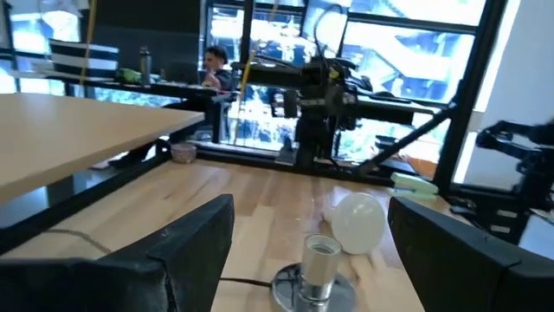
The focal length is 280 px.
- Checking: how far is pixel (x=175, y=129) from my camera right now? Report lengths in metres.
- 0.878 metres.
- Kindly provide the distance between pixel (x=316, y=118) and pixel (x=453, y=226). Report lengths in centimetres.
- 53.9 centimetres.
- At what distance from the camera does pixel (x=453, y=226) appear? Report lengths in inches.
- 3.0 inches.
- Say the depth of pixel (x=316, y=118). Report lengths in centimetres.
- 60.4 centimetres.
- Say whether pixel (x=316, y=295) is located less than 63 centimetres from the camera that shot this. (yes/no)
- Yes.
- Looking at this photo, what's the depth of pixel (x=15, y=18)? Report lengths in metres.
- 3.006 metres.
